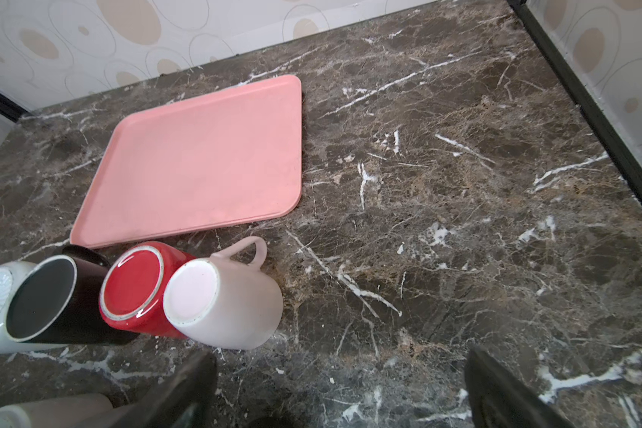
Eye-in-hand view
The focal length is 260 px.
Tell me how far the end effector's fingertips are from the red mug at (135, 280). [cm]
25.9 cm
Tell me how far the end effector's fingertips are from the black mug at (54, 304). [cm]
31.6 cm
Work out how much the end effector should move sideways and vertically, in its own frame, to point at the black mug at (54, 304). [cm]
27.7 cm to the left, 9.2 cm down
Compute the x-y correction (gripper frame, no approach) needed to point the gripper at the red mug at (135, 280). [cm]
20.5 cm to the left, 7.8 cm down
